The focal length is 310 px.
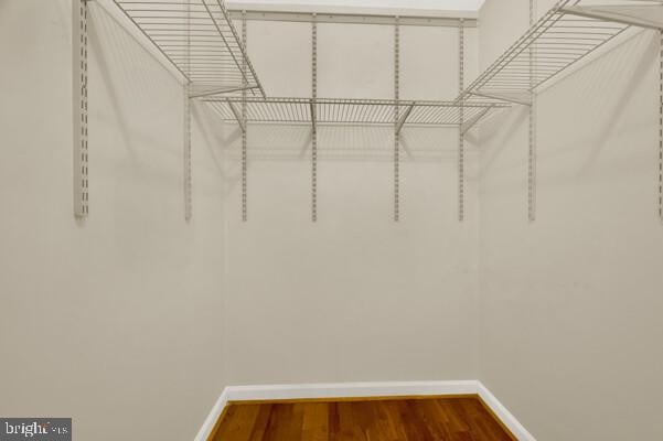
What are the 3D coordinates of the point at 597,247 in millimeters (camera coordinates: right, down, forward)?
(953, 97, 1122)

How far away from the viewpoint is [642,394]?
0.97 m

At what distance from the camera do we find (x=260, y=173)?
6.20 ft

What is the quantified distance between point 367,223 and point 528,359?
1062 millimetres

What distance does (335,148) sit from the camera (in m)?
1.91

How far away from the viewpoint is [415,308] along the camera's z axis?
6.35 feet

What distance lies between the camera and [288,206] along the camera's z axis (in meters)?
1.90

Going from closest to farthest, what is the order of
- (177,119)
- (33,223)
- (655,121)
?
(33,223) → (655,121) → (177,119)

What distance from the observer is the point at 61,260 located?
76cm

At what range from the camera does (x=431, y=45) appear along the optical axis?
6.34 ft

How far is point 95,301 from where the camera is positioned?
87 cm

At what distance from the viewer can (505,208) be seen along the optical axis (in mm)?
1682

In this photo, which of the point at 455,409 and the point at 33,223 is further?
the point at 455,409

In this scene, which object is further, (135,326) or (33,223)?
(135,326)

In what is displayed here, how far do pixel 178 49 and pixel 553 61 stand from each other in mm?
1674

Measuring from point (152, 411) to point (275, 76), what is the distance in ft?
5.79

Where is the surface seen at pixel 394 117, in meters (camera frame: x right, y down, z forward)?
(0.39, -0.64, 1.93)

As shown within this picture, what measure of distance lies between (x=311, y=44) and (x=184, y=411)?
204 centimetres

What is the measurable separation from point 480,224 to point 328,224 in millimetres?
950

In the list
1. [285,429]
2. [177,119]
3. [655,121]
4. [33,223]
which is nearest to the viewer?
[33,223]

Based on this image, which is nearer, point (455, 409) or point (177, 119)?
point (177, 119)

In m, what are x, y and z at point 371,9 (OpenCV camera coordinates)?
(0.24, -1.27, 1.89)

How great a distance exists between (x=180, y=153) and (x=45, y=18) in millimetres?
666
